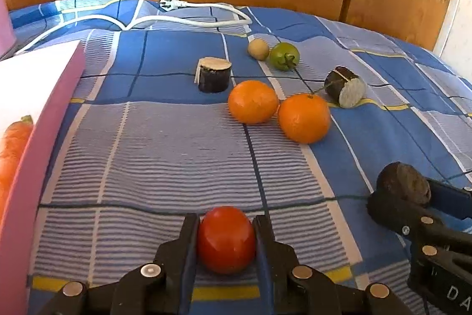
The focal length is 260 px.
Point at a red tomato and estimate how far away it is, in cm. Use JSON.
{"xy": [225, 243], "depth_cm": 10.1}
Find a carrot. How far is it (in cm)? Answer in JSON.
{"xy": [13, 144], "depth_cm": 11.4}
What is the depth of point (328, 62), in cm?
29.2
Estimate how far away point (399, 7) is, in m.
0.455
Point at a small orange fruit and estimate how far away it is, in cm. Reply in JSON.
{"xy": [253, 102], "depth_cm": 18.0}
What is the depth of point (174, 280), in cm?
7.4
